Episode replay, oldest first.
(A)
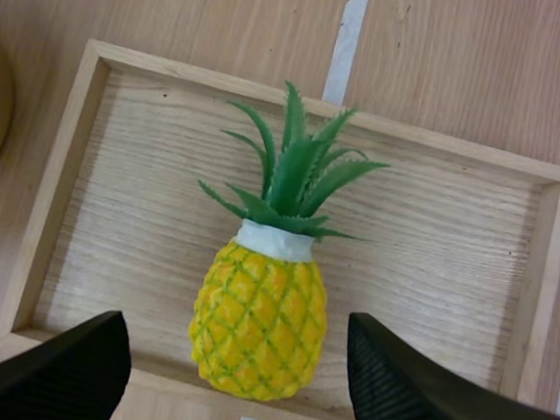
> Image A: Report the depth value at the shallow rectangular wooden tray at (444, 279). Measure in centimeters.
20.8
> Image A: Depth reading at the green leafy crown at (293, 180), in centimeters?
15.8
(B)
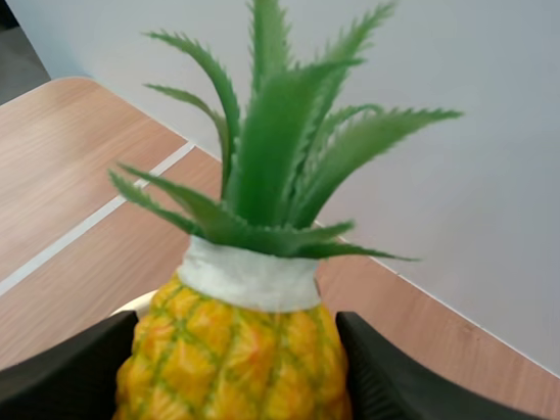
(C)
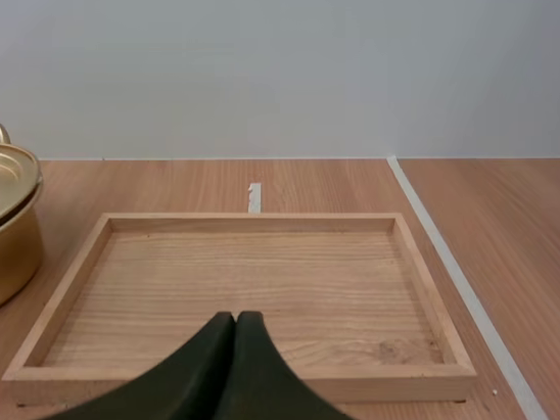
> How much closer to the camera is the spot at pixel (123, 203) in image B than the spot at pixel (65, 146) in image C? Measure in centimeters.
7.1
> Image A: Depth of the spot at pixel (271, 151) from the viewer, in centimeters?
18.1
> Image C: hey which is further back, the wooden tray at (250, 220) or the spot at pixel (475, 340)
wooden tray at (250, 220)
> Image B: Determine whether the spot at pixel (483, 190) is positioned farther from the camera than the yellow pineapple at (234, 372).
yes
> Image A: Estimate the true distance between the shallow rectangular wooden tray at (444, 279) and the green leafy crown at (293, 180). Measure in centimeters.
10.8
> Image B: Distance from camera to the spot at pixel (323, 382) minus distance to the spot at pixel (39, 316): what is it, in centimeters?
-23.6
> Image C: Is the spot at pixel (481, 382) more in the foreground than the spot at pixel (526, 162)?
yes
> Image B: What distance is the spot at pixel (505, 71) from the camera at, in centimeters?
18.7
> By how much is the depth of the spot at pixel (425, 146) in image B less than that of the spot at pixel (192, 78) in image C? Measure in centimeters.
17.5
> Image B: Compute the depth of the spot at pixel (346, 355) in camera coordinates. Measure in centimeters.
10.6
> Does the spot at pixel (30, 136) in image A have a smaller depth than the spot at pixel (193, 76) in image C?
yes
